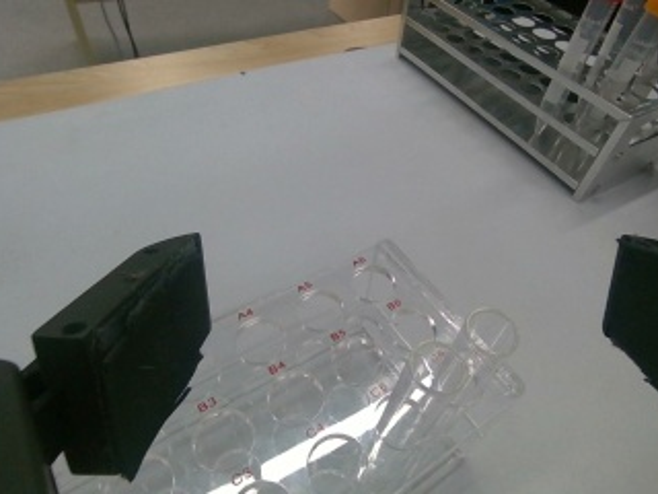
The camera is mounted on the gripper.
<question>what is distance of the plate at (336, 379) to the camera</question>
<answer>~5.8 inches</answer>
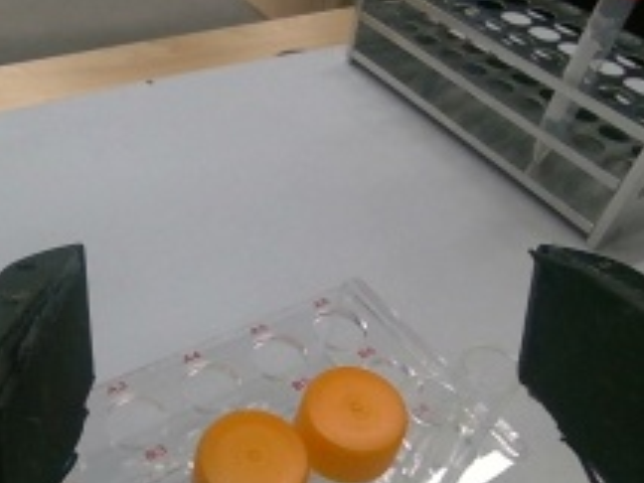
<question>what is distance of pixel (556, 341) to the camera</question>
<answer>~3.9 inches</answer>
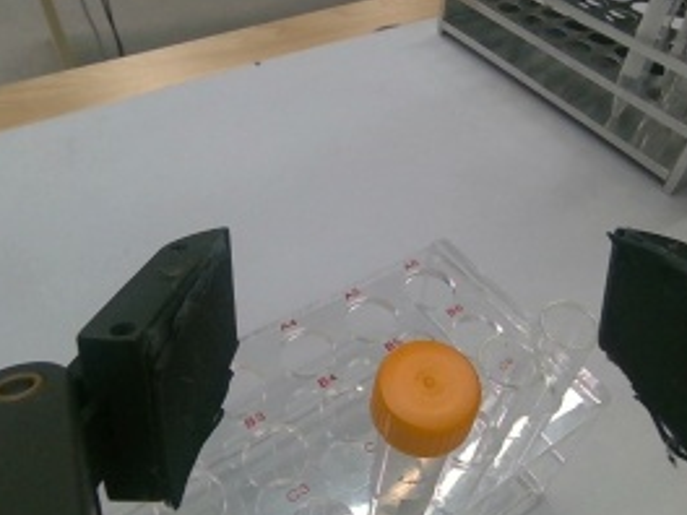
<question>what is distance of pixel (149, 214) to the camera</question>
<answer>~12.6 inches</answer>
